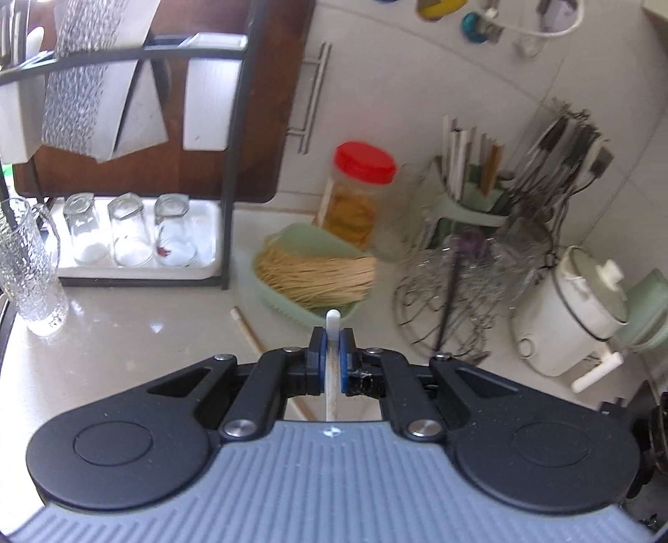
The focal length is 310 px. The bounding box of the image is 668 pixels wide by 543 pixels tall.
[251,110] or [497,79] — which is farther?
[497,79]

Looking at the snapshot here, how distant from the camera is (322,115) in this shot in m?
0.42

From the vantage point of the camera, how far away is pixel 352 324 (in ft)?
1.39

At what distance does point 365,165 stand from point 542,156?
1.283 feet

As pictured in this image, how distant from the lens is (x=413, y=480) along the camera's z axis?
0.05 metres

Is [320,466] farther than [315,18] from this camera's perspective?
No

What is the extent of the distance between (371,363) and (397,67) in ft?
1.42

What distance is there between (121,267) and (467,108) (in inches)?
22.96

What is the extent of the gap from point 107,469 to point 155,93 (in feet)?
0.96

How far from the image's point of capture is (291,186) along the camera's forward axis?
51.1cm

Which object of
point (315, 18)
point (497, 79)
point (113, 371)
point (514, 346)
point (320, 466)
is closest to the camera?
point (320, 466)

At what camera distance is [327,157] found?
48.0 cm

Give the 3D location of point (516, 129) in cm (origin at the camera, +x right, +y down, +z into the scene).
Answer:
(36.1, -26.5, 49.6)

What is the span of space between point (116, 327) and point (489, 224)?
1.928 feet

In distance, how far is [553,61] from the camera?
1.257 ft

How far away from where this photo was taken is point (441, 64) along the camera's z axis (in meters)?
0.39

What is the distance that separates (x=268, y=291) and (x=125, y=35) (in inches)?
11.85

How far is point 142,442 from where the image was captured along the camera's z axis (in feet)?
0.16

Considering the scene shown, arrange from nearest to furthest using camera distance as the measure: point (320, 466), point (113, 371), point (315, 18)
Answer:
point (320, 466)
point (113, 371)
point (315, 18)

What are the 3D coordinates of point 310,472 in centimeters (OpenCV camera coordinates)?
(-0.4, 3.9, 4.9)

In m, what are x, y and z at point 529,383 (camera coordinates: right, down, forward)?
(0.334, 0.203, 0.429)

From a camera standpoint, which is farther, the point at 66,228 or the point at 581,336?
the point at 581,336

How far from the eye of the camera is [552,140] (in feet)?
1.50
